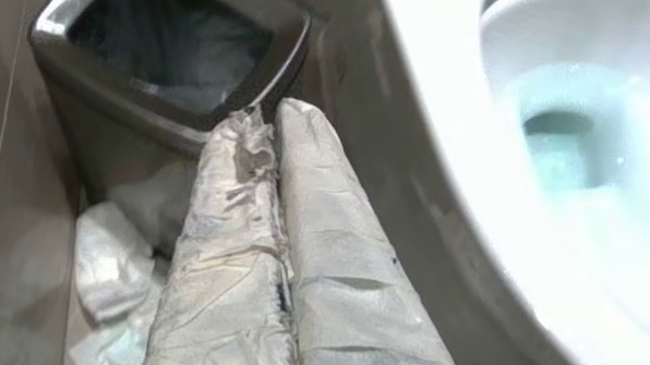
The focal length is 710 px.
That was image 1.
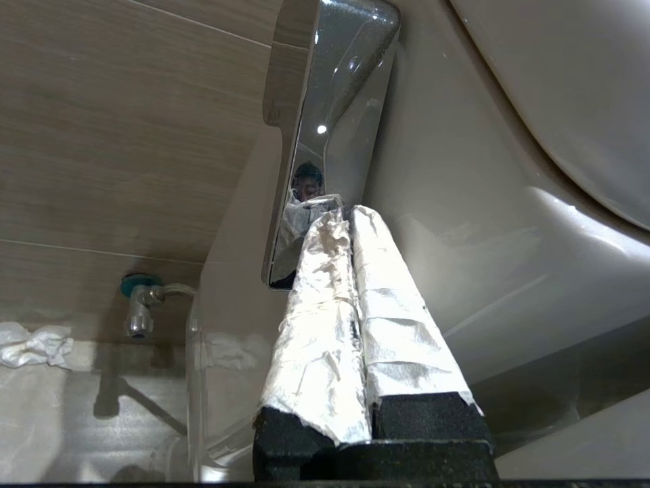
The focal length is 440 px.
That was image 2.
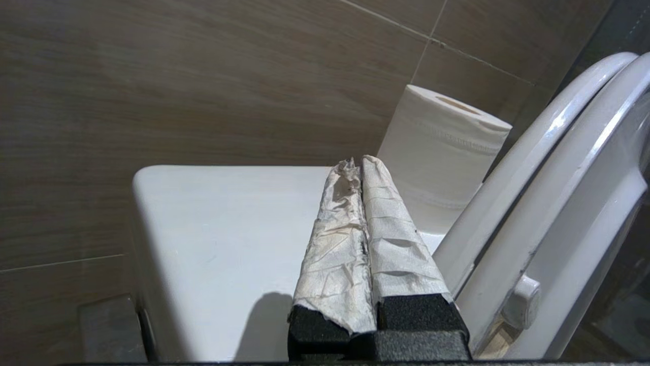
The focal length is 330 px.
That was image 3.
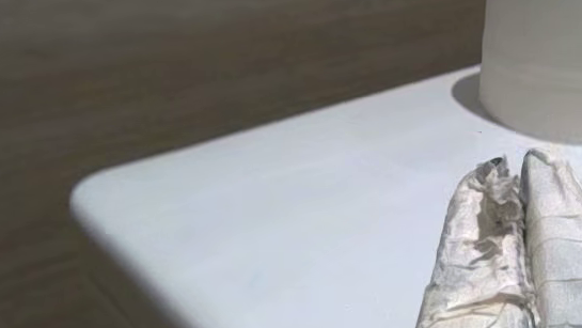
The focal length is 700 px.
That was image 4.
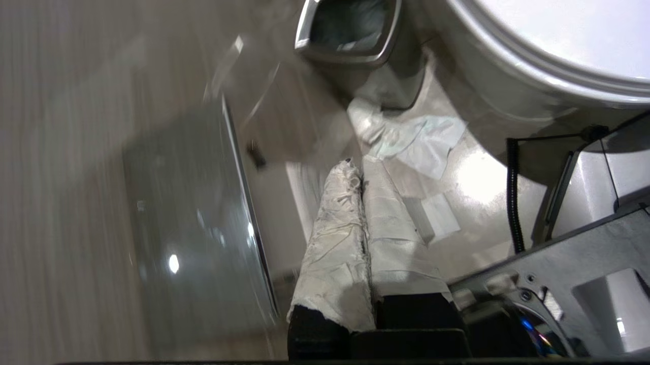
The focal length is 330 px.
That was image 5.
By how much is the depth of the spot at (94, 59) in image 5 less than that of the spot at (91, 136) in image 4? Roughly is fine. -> 9 cm
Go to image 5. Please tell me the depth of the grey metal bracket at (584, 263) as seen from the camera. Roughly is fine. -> about 31 cm
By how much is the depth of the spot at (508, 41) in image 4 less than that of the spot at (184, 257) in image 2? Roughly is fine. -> 22 cm
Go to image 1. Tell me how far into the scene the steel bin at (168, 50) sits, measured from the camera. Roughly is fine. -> about 71 cm
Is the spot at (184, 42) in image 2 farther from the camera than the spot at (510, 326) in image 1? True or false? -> false
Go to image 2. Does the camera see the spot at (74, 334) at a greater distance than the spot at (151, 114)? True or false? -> true
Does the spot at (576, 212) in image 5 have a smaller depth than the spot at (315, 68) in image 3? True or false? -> false
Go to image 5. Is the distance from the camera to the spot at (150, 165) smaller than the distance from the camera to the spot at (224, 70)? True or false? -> true
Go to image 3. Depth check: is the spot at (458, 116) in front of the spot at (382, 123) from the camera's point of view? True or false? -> true
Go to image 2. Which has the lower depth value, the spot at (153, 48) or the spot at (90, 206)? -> the spot at (153, 48)
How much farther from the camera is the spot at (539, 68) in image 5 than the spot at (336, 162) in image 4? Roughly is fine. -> 10 cm
